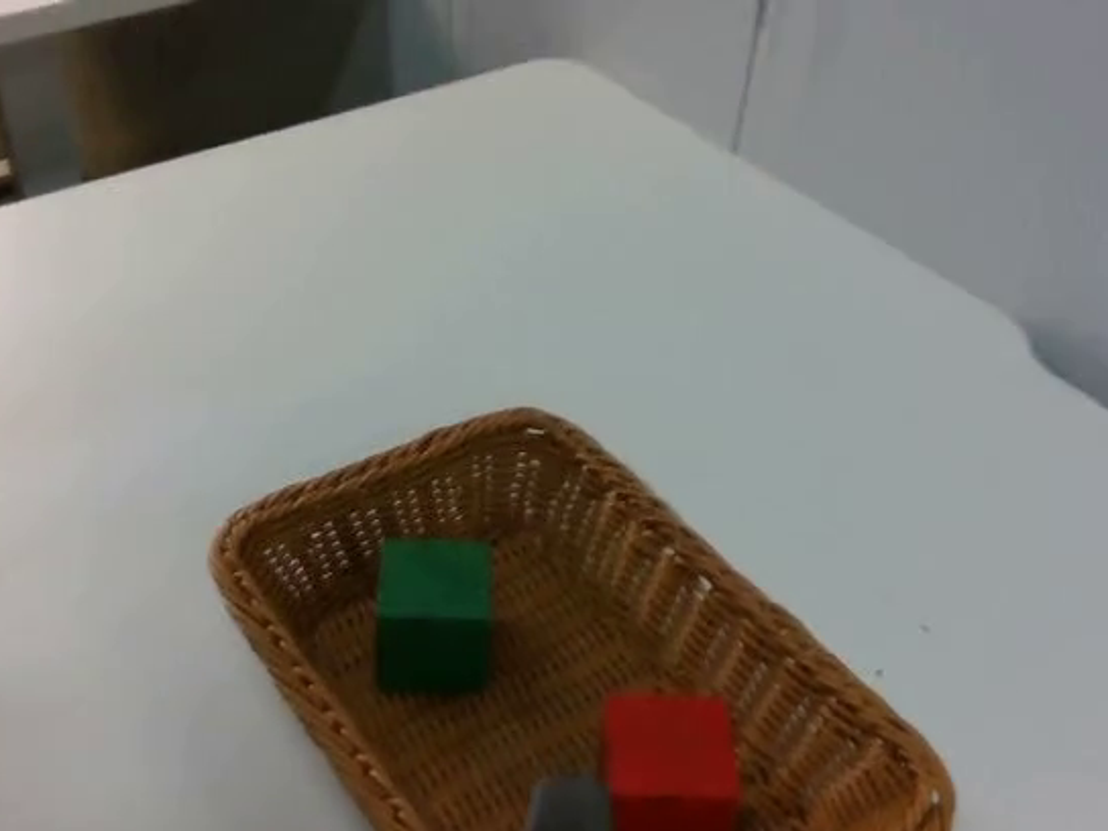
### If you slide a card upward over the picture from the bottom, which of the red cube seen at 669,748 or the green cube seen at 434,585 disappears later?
The green cube.

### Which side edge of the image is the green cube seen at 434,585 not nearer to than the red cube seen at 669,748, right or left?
Right.

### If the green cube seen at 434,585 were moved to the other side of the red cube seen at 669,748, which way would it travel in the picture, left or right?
Right.

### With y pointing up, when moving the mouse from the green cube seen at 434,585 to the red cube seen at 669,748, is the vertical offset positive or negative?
Negative.

